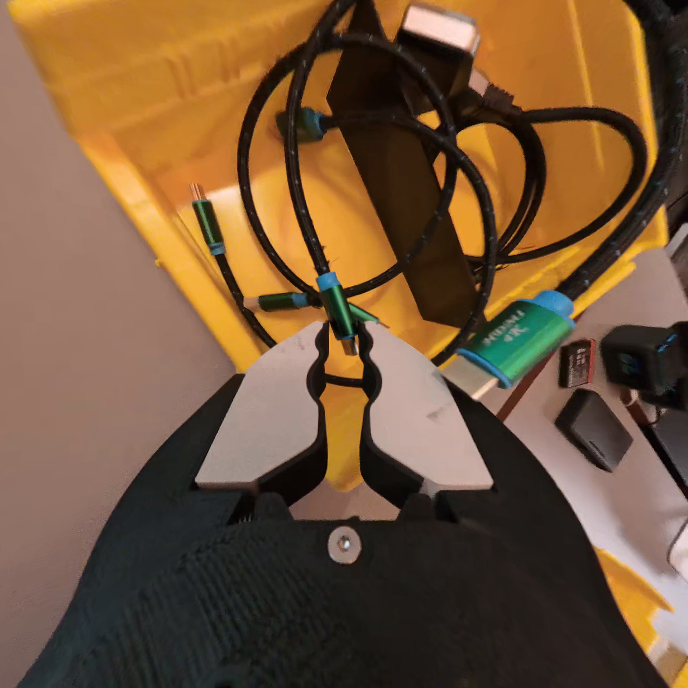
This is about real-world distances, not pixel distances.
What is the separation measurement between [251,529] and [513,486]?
0.179ft

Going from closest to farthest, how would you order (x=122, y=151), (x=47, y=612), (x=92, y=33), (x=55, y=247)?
(x=92, y=33)
(x=122, y=151)
(x=55, y=247)
(x=47, y=612)

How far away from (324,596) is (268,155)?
0.235 metres

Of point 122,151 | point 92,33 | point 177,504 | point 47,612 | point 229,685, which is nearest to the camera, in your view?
point 229,685

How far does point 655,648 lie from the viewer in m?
0.589

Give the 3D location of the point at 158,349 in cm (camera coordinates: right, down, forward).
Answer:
(-12.8, 0.4, 20.0)

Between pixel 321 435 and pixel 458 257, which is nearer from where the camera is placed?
pixel 321 435

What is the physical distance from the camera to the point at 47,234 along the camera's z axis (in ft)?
0.562

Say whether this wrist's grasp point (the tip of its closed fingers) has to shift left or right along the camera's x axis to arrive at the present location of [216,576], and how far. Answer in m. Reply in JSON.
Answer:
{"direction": "left", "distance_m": 0.021}

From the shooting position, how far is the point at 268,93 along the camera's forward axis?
0.155 meters

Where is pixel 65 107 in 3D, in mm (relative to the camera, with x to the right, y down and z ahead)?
(-111, -94, 115)

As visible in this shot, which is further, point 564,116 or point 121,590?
point 564,116

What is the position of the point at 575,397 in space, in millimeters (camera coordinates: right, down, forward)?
(289, 66, 360)

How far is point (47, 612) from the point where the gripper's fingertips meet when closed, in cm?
29.2

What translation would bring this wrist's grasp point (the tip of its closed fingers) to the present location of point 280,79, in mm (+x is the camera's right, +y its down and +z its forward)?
(-34, -132, 8)

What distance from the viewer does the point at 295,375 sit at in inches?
3.71

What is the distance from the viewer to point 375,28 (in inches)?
5.55

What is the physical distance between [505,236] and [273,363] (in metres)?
0.250

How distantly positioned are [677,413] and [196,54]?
2.347 ft

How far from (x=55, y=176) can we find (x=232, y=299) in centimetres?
11.7

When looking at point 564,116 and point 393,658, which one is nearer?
point 393,658

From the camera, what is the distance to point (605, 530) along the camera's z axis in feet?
1.454

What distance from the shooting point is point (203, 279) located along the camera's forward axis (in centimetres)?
15.8

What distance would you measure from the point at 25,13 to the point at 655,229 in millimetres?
332

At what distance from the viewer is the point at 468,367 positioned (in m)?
0.087

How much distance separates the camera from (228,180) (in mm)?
196

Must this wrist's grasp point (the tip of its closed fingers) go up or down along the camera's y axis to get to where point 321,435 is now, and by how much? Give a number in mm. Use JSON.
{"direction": "down", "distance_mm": 32}
